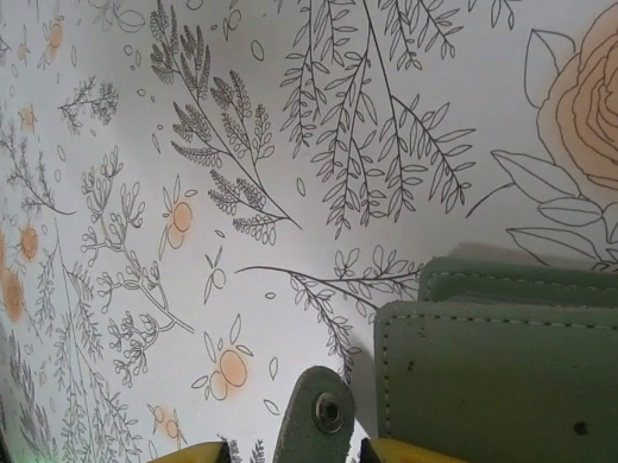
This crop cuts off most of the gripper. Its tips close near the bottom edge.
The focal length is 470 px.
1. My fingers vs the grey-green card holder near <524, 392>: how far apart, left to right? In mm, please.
right: 39
